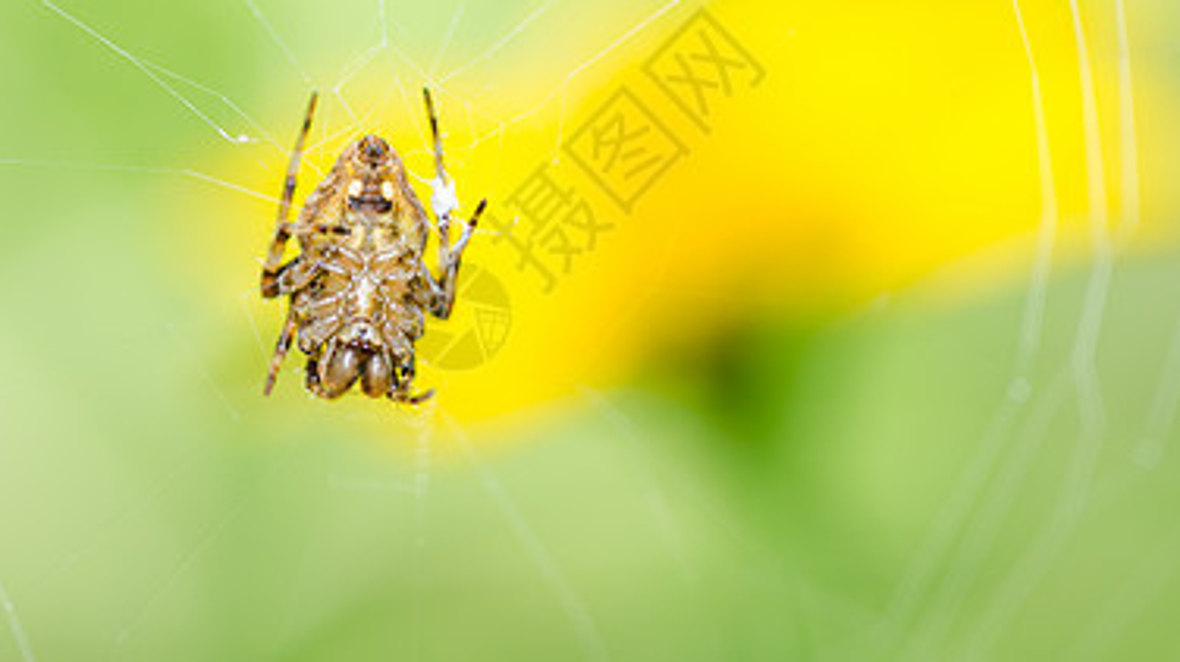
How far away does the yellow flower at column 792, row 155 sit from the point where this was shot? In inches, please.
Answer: 3.6 inches
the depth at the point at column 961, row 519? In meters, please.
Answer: 0.093 meters
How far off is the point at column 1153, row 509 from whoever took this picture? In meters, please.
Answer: 0.091 meters
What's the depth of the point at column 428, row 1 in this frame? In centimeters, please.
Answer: 10.0 centimeters
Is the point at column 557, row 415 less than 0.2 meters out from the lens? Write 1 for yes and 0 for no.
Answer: 1
